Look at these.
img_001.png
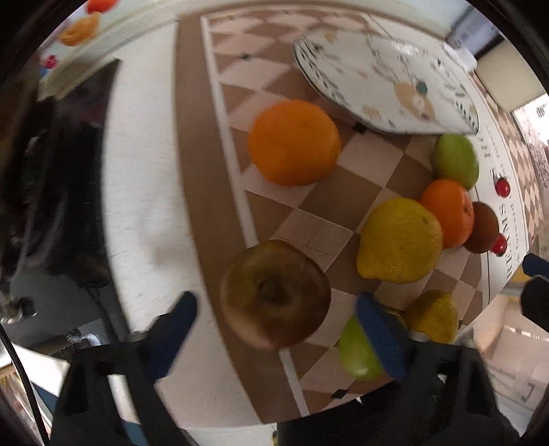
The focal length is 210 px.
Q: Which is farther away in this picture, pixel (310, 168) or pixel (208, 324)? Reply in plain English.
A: Pixel (208, 324), I'd say.
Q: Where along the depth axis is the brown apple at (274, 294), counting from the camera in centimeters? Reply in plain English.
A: That's 10.9 cm.
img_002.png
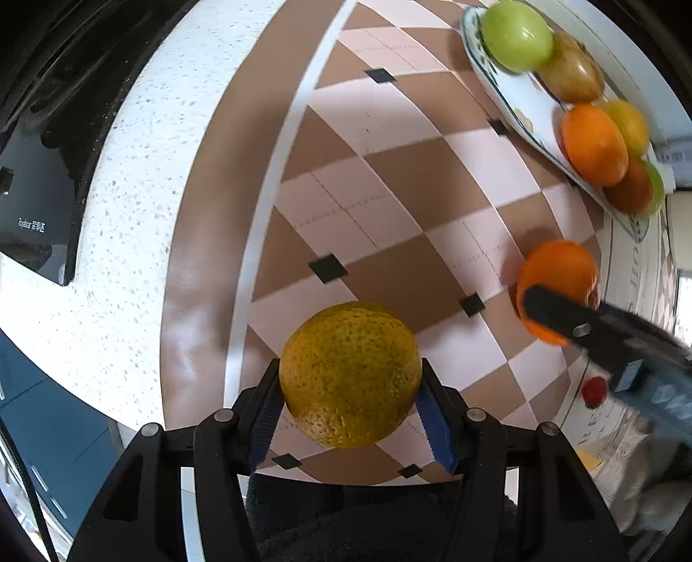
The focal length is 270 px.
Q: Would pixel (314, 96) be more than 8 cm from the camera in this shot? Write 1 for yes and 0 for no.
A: 1
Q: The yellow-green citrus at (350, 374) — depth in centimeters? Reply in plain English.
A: I'd say 7.6 cm.
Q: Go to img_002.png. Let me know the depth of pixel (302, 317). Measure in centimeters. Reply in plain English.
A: 13.0 cm or so.
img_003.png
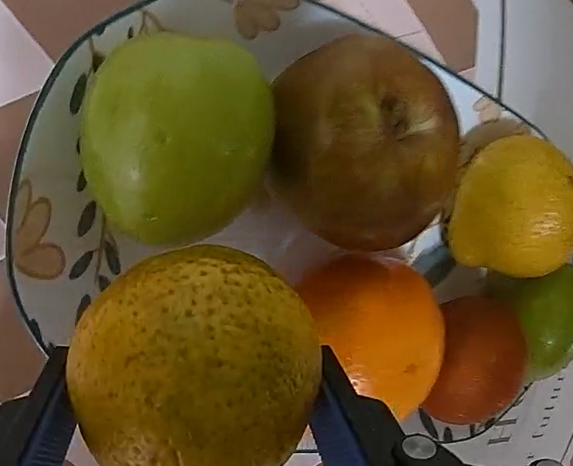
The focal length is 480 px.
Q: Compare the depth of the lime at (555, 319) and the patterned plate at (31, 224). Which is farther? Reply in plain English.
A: It's the lime.
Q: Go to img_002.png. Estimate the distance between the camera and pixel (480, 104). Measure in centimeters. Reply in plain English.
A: 12.5 cm, roughly.
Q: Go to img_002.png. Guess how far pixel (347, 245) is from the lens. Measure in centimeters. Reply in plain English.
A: Roughly 12.8 cm.
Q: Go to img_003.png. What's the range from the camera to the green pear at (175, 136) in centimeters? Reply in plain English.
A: 10.3 cm from the camera.
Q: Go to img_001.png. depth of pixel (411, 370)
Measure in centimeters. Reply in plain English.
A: 5.3 cm.
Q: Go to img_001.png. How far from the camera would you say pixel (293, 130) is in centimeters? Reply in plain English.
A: Depth: 11.7 cm.
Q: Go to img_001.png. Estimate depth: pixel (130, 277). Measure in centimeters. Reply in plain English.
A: Maybe 15.2 cm.
